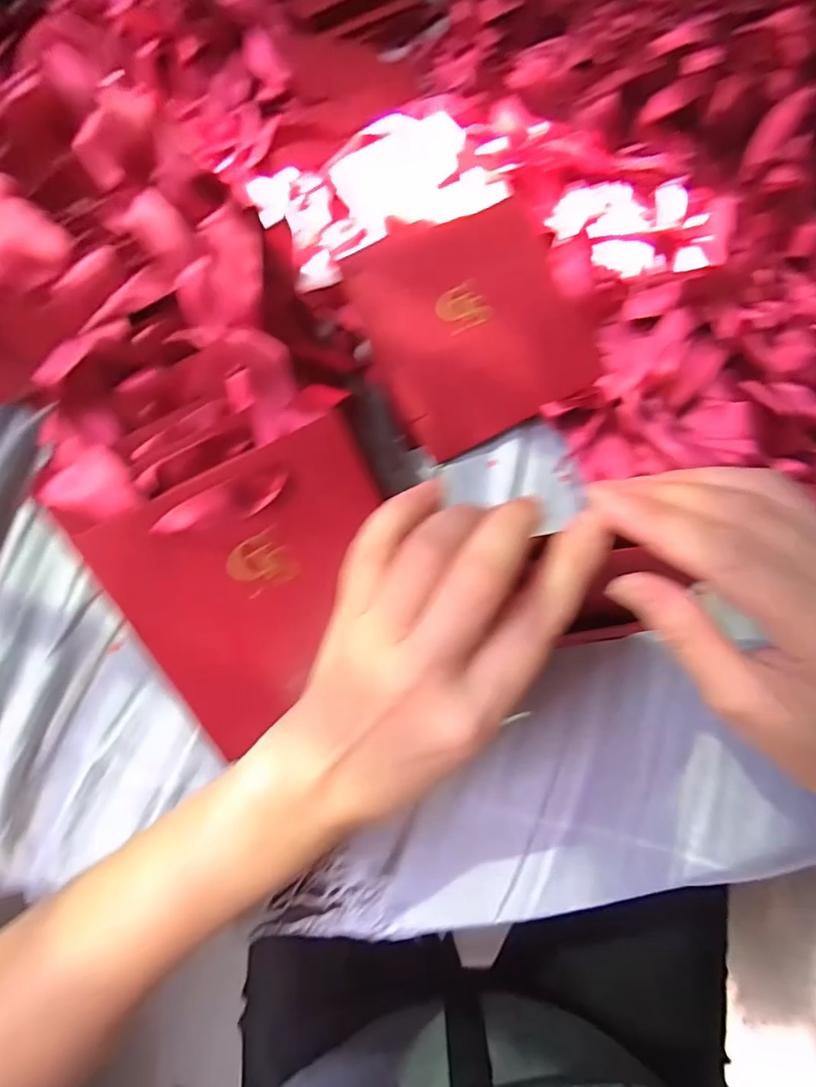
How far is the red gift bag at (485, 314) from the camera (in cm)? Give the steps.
Endpoints: (410, 225), (509, 430)
Real size ≈ 16.1 cm
Apparent size = sqrt((509 - 410)^2 + (430 - 225)^2) = 228 px
Focal length ≈ 520 px
Distance = focal length * real size / apparent size = 520 * 16.1 / 228 = 36.7 cm
